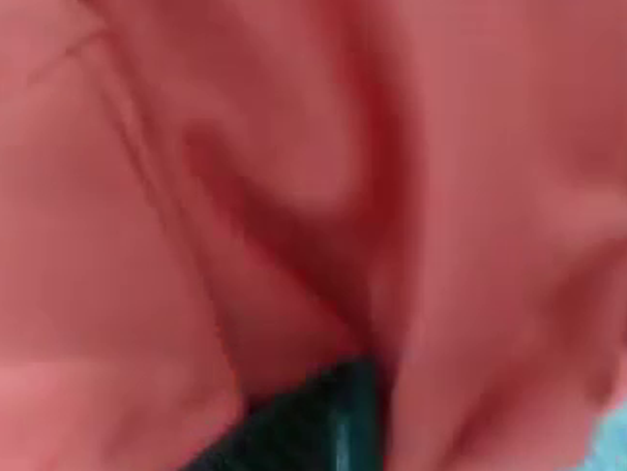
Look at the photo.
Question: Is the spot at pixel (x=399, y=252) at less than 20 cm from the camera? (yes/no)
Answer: Yes.

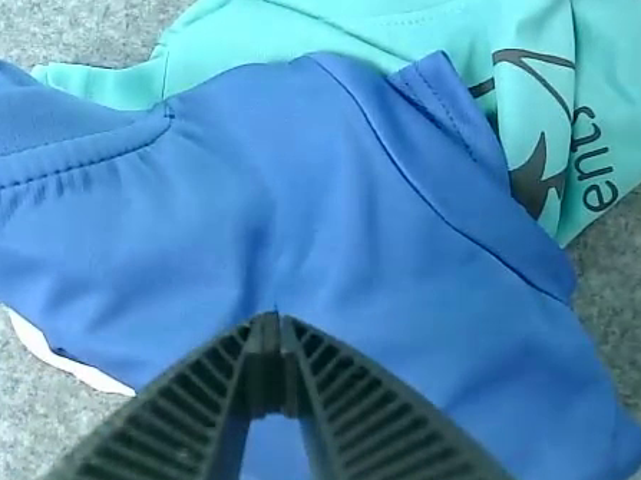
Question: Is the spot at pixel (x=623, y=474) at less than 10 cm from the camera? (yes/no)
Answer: No.

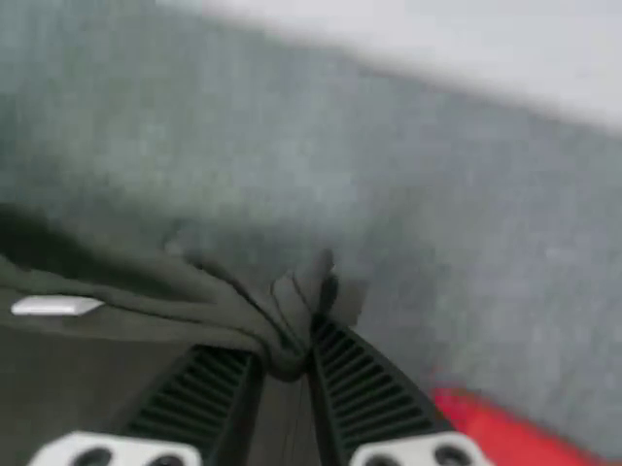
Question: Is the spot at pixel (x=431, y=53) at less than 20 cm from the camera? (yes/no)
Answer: No.

